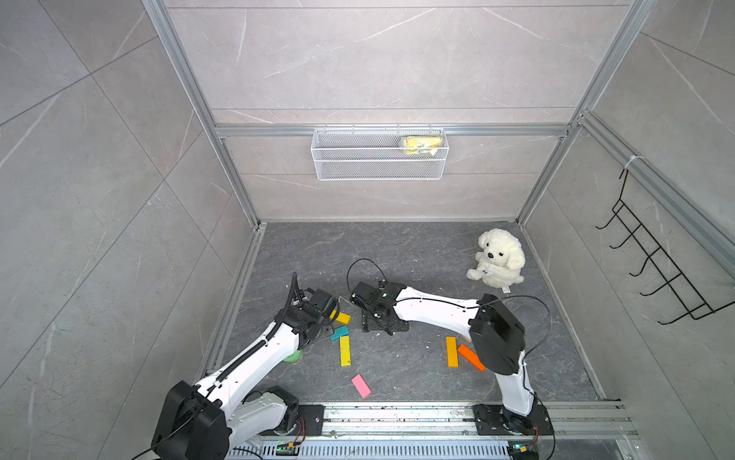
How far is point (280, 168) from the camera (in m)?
1.066
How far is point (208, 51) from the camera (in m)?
0.775
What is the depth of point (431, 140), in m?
0.860
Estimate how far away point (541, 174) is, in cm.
108.3
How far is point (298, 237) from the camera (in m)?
1.184
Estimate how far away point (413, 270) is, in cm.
106.9
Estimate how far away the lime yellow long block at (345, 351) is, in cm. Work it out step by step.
Endpoints: (345, 335), (345, 367)
Physical span ≈ 9.3 cm
Span in pixels = 367 − 335 = 32 px
Focal length ≈ 280 px
Depth = focal length × physical span ÷ span in pixels = 280 × 9.3 ÷ 32 = 81.4 cm
